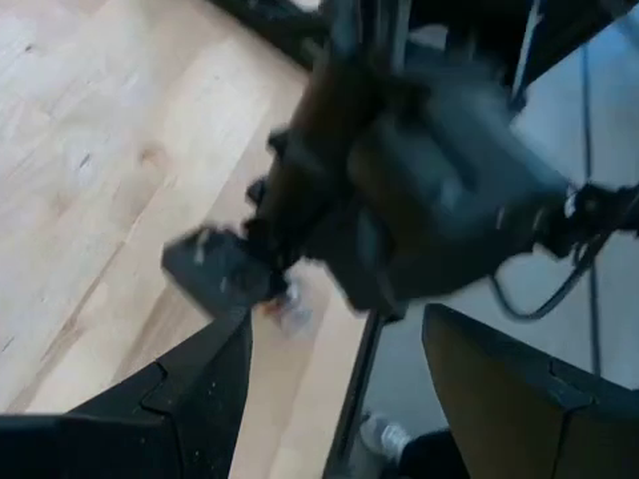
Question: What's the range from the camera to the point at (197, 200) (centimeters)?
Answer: 38.4

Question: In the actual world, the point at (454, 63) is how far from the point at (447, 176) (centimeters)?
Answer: 5.1

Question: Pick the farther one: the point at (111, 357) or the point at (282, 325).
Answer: point at (282, 325)

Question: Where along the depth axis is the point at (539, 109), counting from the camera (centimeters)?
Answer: 277.9

